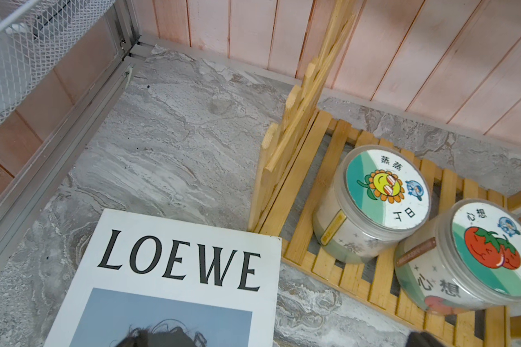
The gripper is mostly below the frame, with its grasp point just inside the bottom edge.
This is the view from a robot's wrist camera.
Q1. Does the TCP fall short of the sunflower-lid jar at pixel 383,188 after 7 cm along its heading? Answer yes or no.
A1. yes

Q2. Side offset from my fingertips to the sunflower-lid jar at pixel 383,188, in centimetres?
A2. Estimate: 8.7 cm right.

